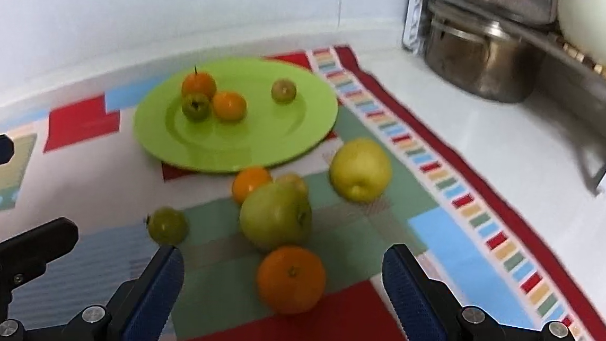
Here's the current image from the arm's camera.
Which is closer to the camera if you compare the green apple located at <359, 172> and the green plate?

green apple

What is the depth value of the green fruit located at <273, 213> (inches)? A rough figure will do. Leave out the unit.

8

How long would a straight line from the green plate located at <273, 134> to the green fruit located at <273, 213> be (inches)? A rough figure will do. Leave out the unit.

5

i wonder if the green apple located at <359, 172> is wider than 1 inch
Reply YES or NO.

YES

